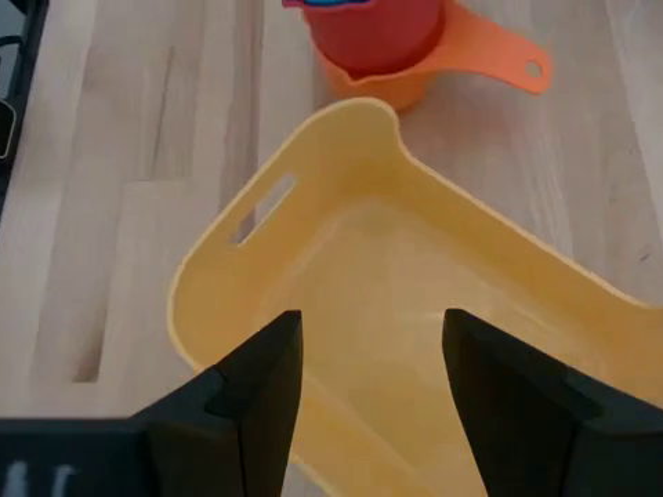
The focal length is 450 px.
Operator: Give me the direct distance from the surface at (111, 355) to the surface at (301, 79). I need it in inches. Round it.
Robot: About 9 inches.
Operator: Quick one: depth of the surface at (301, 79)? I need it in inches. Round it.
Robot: About 12 inches.
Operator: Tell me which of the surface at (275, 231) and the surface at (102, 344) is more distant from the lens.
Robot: The surface at (102, 344).
